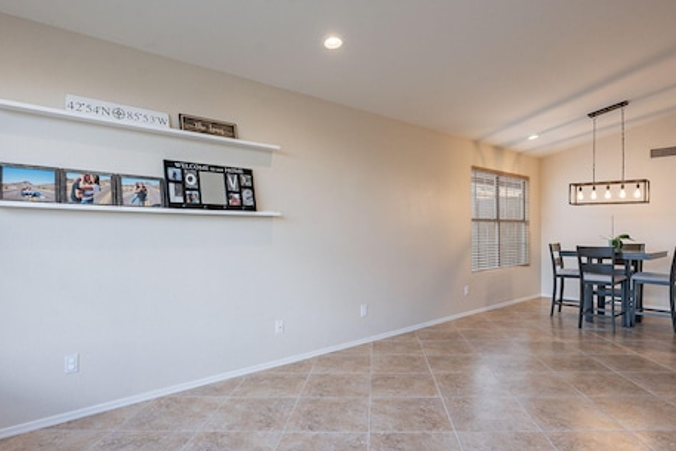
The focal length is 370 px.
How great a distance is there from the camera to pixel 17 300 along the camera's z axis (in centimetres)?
241

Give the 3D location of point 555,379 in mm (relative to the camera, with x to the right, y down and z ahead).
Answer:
(1810, 1272, 2871)

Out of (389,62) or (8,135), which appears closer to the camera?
(8,135)

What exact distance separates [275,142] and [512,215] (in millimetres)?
4447

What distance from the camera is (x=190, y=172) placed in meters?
2.96

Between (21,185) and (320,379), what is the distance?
2.42 m

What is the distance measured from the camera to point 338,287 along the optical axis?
3.81m

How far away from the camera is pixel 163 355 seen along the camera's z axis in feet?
9.50

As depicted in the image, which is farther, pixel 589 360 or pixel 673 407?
pixel 589 360

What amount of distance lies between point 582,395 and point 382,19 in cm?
308

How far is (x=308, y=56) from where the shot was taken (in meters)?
2.98

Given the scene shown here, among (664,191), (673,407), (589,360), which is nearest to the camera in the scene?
(673,407)

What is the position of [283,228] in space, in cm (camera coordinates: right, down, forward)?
(-48, 3, 345)

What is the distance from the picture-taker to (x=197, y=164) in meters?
3.00

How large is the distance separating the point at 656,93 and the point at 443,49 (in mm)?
3256

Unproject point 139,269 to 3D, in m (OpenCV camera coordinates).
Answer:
(-1.40, 0.32, 2.80)

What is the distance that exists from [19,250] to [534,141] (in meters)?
6.07

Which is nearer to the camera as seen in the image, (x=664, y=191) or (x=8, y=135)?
(x=8, y=135)

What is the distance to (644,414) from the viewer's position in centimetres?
224

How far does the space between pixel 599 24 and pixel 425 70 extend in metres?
1.36

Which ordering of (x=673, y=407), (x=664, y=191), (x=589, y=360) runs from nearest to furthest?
1. (x=673, y=407)
2. (x=589, y=360)
3. (x=664, y=191)

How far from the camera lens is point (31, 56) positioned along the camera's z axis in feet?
8.20

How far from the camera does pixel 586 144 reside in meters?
5.88
